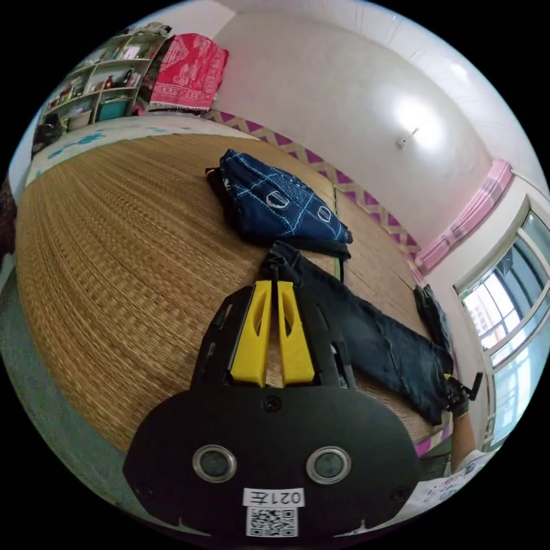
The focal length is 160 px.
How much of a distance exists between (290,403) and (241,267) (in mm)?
211

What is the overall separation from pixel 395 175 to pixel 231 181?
2.003 meters

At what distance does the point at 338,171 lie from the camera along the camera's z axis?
151.6 centimetres

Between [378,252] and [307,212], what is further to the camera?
[378,252]

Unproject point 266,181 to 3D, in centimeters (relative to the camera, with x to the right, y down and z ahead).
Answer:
(-2.5, -21.5, 31.7)

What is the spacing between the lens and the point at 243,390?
0.163ft

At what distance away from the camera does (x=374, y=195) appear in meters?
1.548

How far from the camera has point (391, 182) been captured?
4.528ft

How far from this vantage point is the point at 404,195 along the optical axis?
1.402m

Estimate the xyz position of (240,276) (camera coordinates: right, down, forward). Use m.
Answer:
(-0.054, -0.005, 0.228)

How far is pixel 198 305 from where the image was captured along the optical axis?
174mm

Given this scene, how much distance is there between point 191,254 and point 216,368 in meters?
0.189

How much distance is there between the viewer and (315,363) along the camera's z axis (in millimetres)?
66

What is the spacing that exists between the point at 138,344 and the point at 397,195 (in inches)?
90.00

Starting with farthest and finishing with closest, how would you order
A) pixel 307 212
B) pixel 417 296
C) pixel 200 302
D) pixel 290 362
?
pixel 417 296 → pixel 307 212 → pixel 200 302 → pixel 290 362

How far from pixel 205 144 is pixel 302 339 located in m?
0.892

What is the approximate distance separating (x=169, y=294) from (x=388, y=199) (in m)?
2.193

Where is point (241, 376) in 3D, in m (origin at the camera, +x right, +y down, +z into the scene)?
(-0.016, 0.041, 0.061)

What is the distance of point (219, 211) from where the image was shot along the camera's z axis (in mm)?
293

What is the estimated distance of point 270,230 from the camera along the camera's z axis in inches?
10.34

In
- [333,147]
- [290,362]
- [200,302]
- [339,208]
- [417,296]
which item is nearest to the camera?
[290,362]

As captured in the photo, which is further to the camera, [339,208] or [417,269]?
[417,269]

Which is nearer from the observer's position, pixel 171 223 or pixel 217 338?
pixel 217 338
